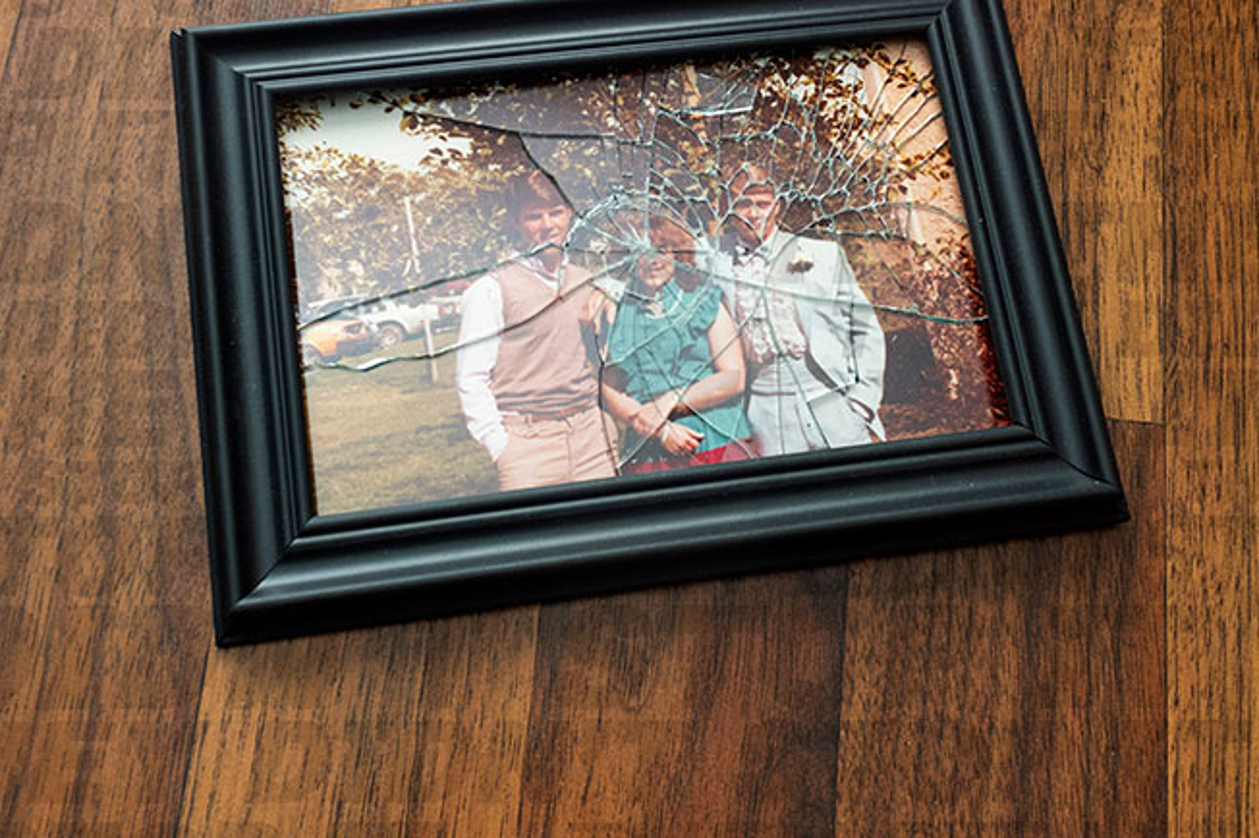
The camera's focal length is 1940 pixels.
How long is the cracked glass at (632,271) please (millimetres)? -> 151 mm
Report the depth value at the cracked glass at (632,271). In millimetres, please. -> 435 mm
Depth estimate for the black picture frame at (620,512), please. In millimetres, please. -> 418 mm
